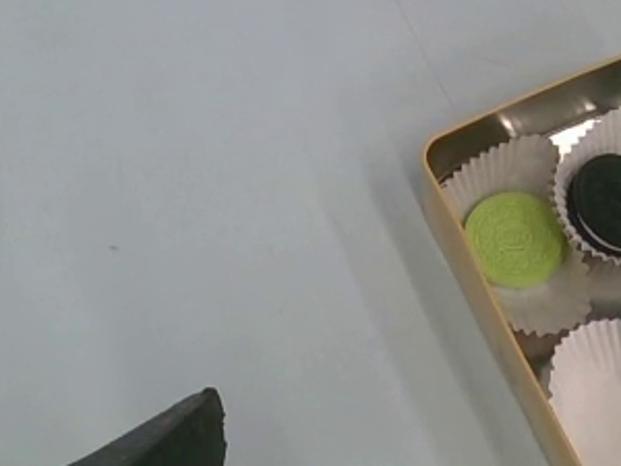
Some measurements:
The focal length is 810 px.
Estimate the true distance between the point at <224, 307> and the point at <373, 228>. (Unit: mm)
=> Around 76 mm
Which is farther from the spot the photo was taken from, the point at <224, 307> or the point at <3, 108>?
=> The point at <3, 108>
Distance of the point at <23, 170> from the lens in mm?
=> Around 417 mm
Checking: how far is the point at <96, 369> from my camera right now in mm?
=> Around 371 mm
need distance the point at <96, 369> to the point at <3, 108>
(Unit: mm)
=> Around 146 mm
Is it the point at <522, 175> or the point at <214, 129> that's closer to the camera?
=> The point at <522, 175>
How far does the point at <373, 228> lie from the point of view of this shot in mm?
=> Around 377 mm
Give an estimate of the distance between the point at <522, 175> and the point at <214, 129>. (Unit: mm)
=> Around 151 mm
